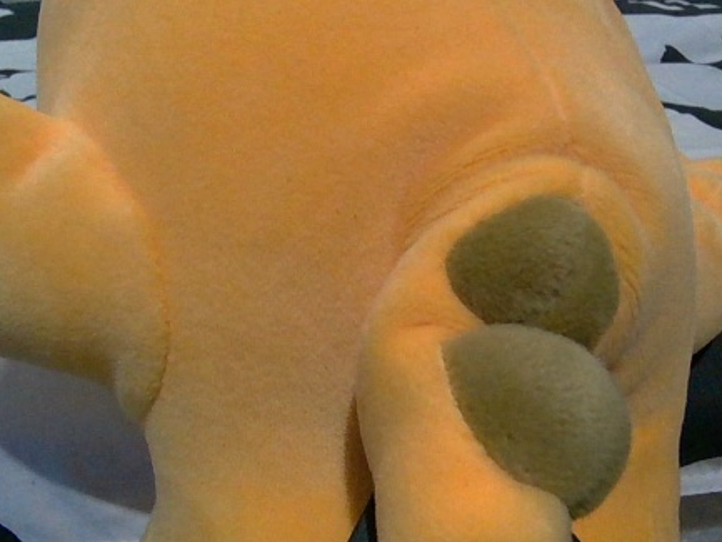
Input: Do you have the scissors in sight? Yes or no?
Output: no
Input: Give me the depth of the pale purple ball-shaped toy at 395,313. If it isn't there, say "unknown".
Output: unknown
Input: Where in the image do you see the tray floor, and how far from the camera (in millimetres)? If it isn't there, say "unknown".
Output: unknown
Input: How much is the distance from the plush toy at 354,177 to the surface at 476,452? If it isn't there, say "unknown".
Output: 44 millimeters
